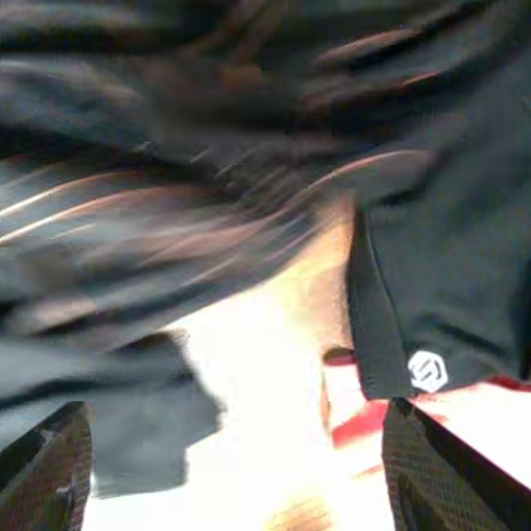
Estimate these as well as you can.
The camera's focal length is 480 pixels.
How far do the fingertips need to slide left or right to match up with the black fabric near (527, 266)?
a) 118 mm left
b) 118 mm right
b)
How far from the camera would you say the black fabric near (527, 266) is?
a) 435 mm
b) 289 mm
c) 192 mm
c)
